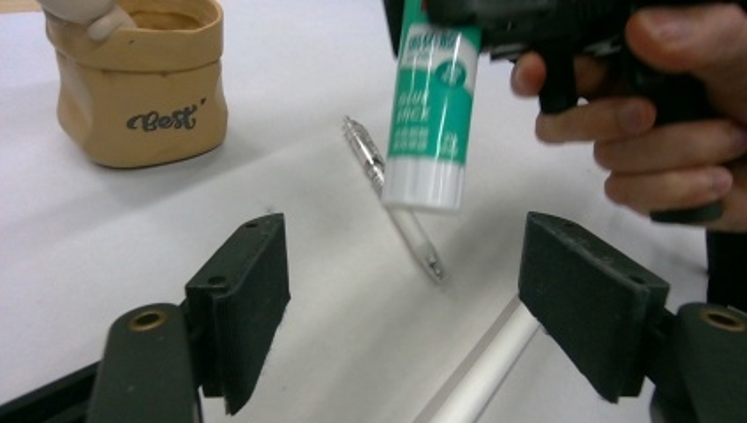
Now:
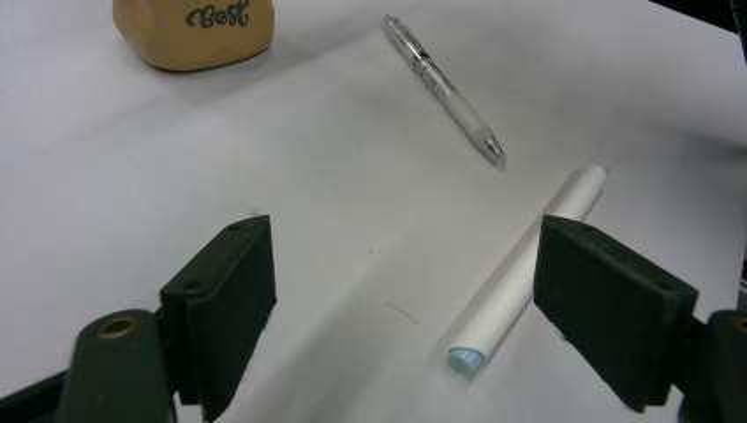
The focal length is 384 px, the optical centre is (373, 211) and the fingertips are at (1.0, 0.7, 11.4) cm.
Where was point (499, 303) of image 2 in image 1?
out of view
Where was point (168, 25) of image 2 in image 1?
[107, 129]
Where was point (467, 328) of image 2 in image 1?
out of view
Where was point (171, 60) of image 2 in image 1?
[112, 158]
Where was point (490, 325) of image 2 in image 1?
out of view
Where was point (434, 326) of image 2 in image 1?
out of view
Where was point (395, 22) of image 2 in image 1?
[353, 124]
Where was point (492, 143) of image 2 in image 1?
[433, 261]
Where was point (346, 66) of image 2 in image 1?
[297, 166]
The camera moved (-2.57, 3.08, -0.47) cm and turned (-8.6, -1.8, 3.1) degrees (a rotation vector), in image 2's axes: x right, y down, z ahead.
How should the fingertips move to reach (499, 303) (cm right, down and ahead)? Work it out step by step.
In image 1: out of view, so can't triangulate
Estimated depth: about 15.3 cm
Right of the camera = (x - centre x) * depth / focal length = (499 - 373) * 15.3 / 384 = 5.0 cm
Down from the camera = (y - centre y) * depth / focal length = (303 - 211) * 15.3 / 384 = 3.7 cm
Offset = (right, down, depth) - fingertips = (5.0, 3.7, 15.3) - (1.0, 0.7, 11.4) = (4.0, 3.0, 3.9) cm
If I closed now, would that point be between the fingertips? no
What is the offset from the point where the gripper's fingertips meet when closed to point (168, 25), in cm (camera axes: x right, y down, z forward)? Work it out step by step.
In image 1: (107, 129)
Lens distortion: small
With the camera's turn undone = (107, 129) rotated by (8.6, 1.8, -3.1) degrees = (108, 84)
Shift in x = 108 - 168 = -60 px
Pixels from centre = 108 - 373 = -265 px
Depth = (focal length * move right - pixels from centre * move ahead) / shift = (384 * (-2.57) - (-265) * (-0.47)) / (-60) = (-986.88 - 124.55) / (-60) = -1111.43 / (-60) = 18.5 cm
Right of the camera: about -10.0 cm
Down from the camera: about -9.1 cm
Offset = (right, down, depth) - fingertips = (-10.0, -9.1, 18.5) - (1.0, 0.7, 11.4) = (-11.0, -9.8, 7.1) cm
If I closed now, would that point be between the fingertips? no
